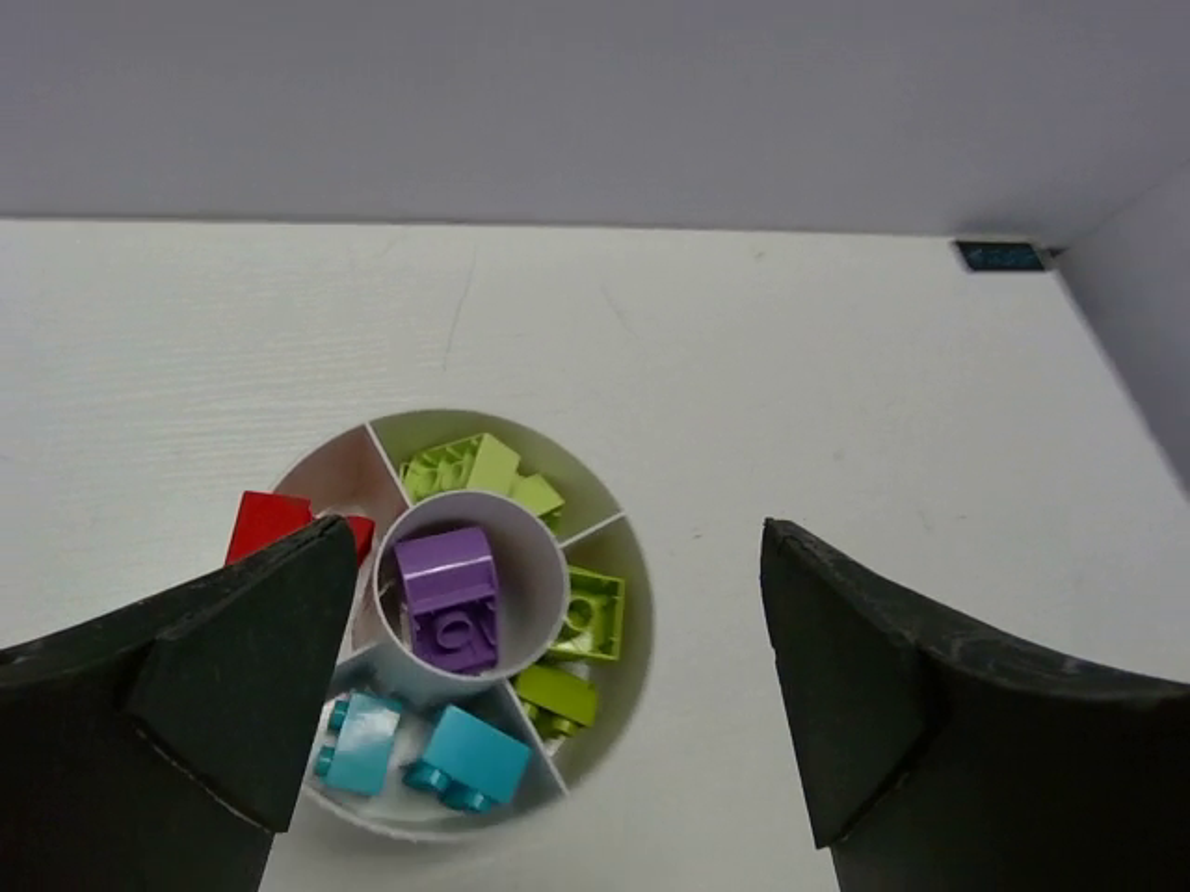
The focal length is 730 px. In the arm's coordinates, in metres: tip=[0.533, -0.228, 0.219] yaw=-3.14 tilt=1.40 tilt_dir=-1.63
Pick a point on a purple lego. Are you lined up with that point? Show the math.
Purple lego: pixel (449, 567)
Going straight down, the gripper lands at: (447, 657)
Error right in the image ≈ -0.004 m
Error up in the image ≈ 0.029 m
Image right, in the arm's axes = (cos(yaw), sin(yaw)) = (cos(-3.14), sin(-3.14)) = (-1.000, -0.002)
Image up, in the arm's axes = (-sin(yaw), cos(yaw)) = (0.002, -1.000)
Move = error right · image right + error up · image up = -0.004 · (-1.000, -0.002) + 0.029 · (0.002, -1.000) = (0.004, -0.029) m
New position = tip + move = (0.533, -0.228) + (0.004, -0.029) = (0.537, -0.257) m
Length of the move = √(0.004² + (-0.029)²) = 0.029 m
Lined up (within 0.02 m)? 0.029 ≥ 0.02, so no
